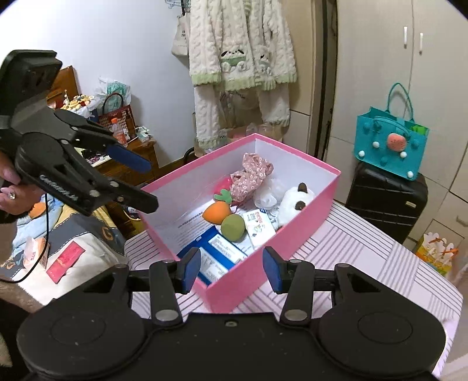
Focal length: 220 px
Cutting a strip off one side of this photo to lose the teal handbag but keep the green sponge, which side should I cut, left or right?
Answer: right
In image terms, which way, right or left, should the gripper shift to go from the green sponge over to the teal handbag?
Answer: right
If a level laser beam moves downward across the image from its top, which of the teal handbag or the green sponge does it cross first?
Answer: the teal handbag
